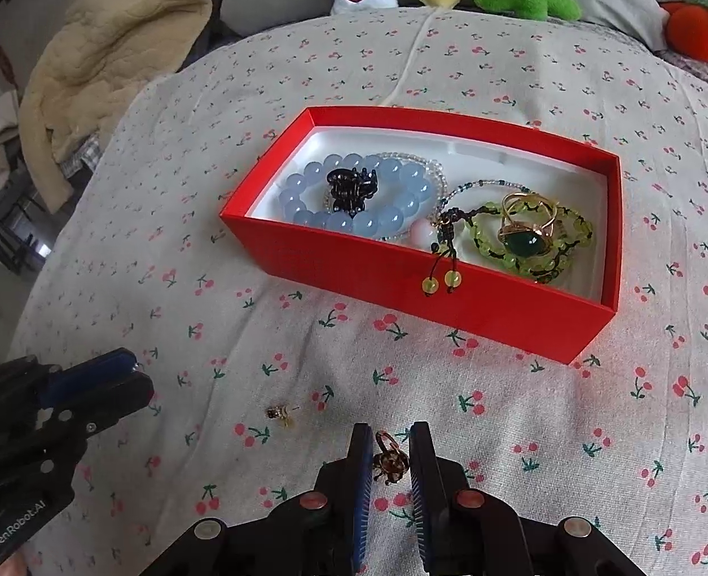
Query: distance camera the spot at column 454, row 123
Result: 16.3 cm
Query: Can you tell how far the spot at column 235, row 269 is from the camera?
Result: 21.0 cm
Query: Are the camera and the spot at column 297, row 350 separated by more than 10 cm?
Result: yes
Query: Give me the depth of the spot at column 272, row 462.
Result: 14.4 cm
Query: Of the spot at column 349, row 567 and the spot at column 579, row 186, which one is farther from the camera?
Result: the spot at column 579, row 186
